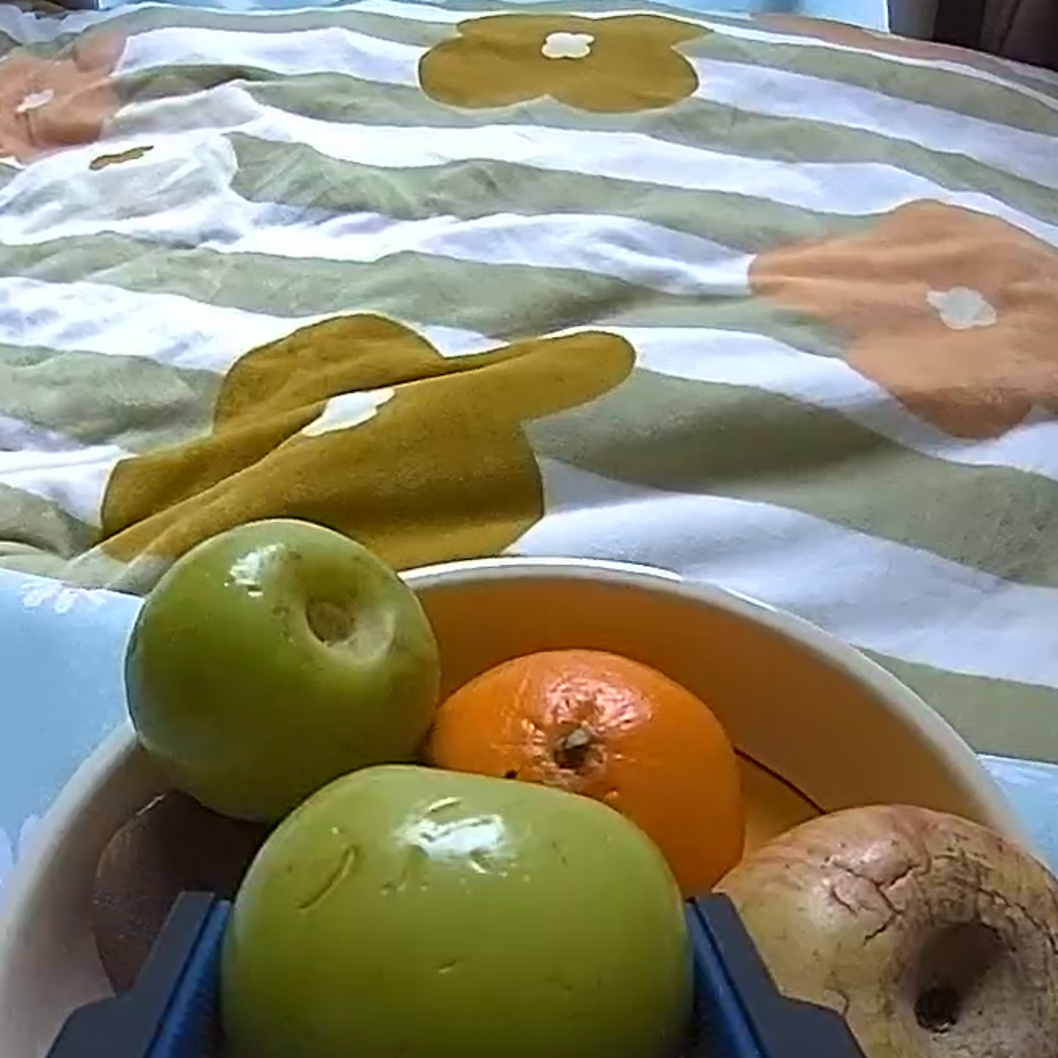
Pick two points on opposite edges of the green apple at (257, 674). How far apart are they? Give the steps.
Real size ≈ 5.3 cm
Endpoints: (134, 731), (419, 600)
Apparent size = sqrt((419 - 134)^2 + (731 - 600)^2) = 314 px
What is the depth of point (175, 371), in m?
0.596
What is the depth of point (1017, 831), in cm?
15.4
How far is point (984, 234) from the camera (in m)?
0.589
